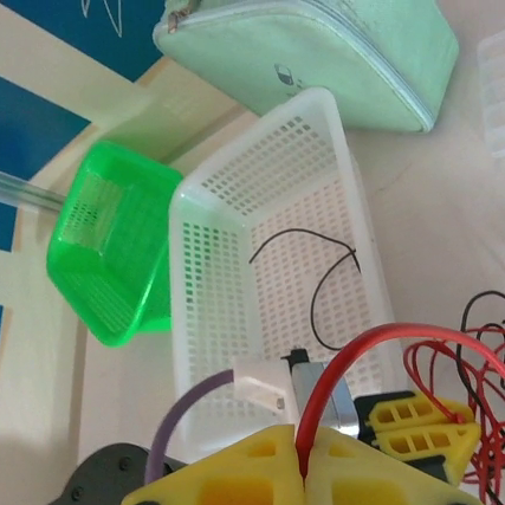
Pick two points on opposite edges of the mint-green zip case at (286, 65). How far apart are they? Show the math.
True size ≈ 28.5 cm
Endpoints: (182, 65), (453, 65)
Apparent size = 453 - 182 = 271 px
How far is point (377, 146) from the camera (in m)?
0.537
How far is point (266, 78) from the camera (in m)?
0.494
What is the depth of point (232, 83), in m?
0.529
